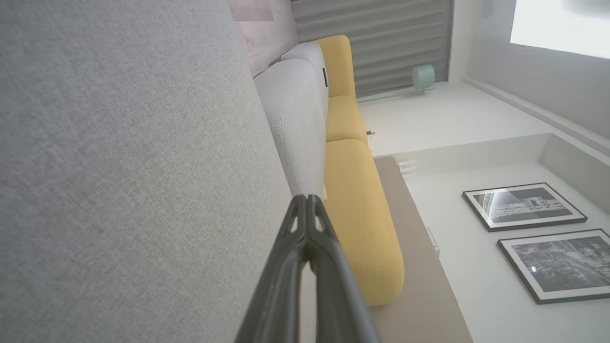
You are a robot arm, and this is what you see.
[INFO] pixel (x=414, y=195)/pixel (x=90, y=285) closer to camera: pixel (x=90, y=285)
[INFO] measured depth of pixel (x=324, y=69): 2.16 m
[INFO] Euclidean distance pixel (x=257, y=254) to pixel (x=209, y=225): 0.10 m
